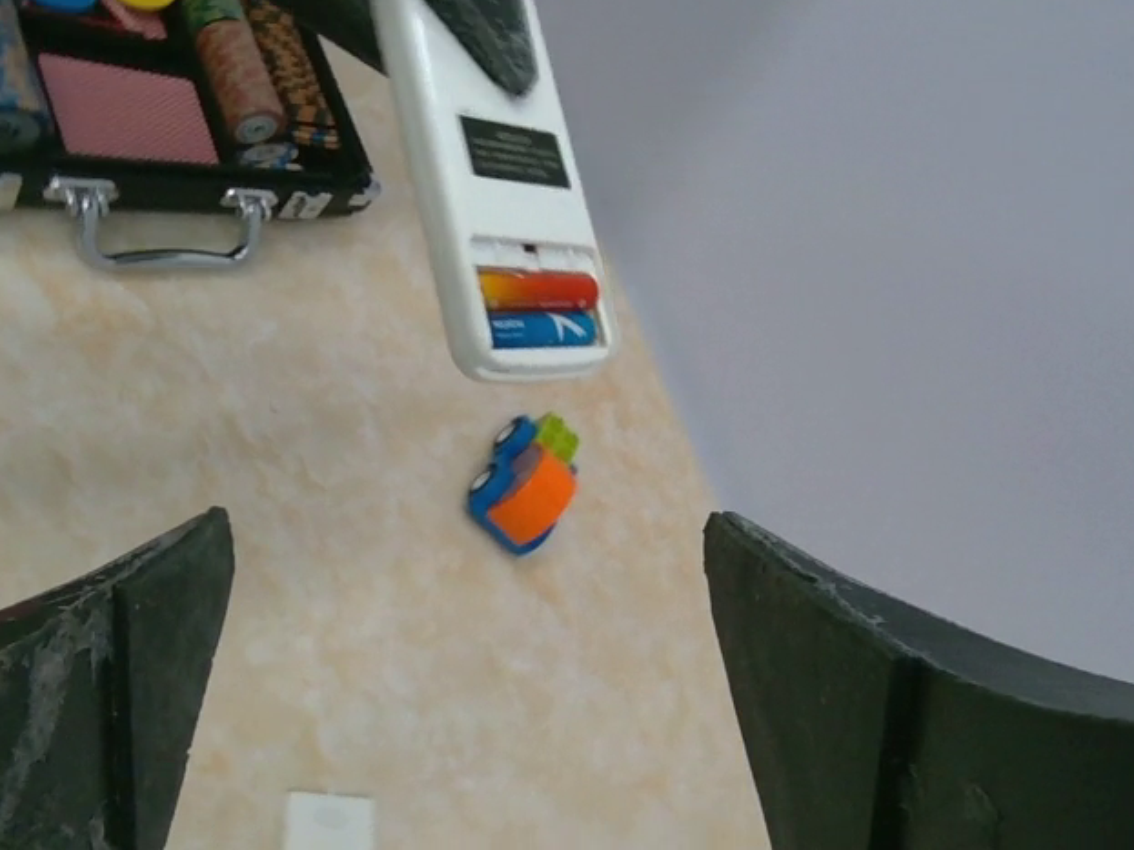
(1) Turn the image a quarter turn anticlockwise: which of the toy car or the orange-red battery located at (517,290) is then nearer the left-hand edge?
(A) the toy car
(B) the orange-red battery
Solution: (B)
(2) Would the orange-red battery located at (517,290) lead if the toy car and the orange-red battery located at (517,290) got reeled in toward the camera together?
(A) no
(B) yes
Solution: (B)
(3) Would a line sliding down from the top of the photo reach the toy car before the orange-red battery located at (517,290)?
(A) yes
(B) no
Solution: (B)
